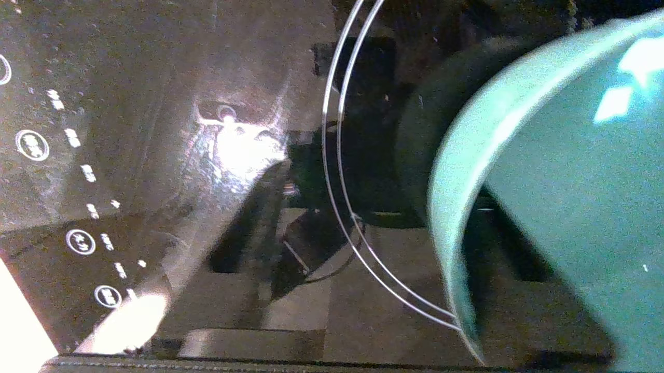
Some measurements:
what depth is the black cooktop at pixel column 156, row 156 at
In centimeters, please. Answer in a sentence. The black cooktop at pixel column 156, row 156 appears at a camera distance of 13.4 cm.
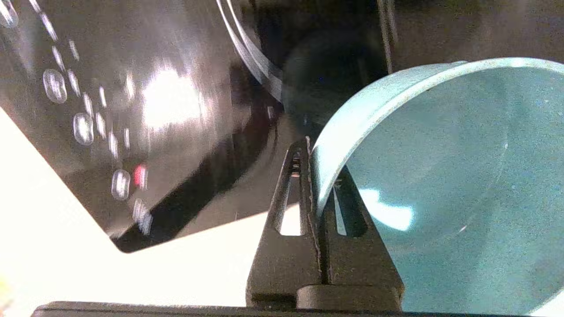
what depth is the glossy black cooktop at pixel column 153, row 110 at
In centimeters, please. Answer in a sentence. The glossy black cooktop at pixel column 153, row 110 appears at a camera distance of 19.4 cm.
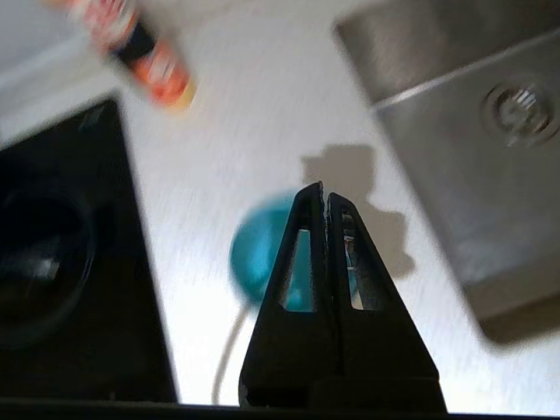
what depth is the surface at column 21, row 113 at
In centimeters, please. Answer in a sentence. The surface at column 21, row 113 appears at a camera distance of 56.4 cm.
